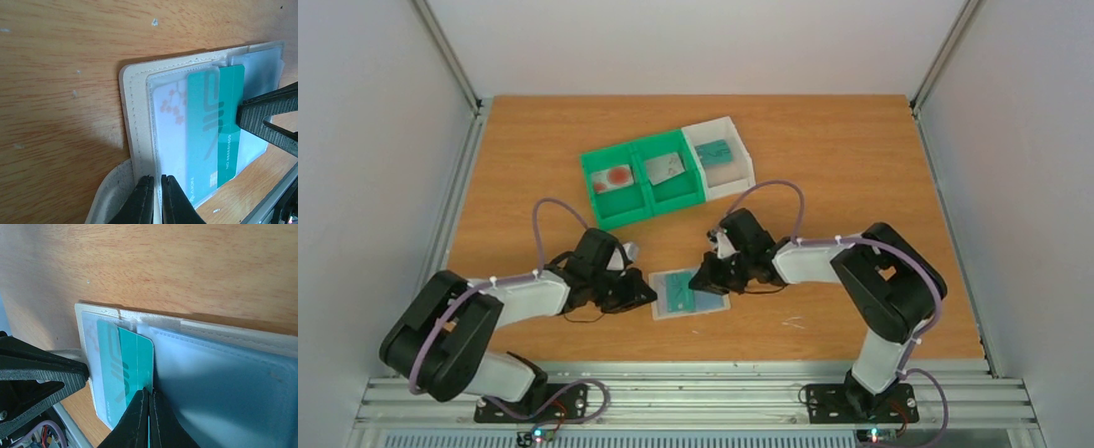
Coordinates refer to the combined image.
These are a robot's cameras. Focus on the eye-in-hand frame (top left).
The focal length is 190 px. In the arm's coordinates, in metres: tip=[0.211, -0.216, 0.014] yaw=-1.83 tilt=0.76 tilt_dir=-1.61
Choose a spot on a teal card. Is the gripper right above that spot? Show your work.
Teal card: pixel (207, 128)
Spot straight below the gripper: (152, 182)
Gap right in the picture ≈ 0.041 m
Gap up in the picture ≈ 0.019 m
Picture right, in the arm's axes = (cos(yaw), sin(yaw)) = (cos(-1.83), sin(-1.83)) = (-0.256, -0.967)
Picture up, in the arm's axes = (-sin(yaw), cos(yaw)) = (0.967, -0.256)
Move = gap right * picture right + gap up * picture up = 0.041 * (-0.256, -0.967) + 0.019 * (0.967, -0.256) = (0.008, -0.045) m
Goal = tip + move = (0.211, -0.216) + (0.008, -0.045) = (0.219, -0.261) m
Length of the move = sqrt(0.008^2 + (-0.045)^2) = 0.046 m
Lined up (within 0.02 m)? 0.046 >= 0.02, so no
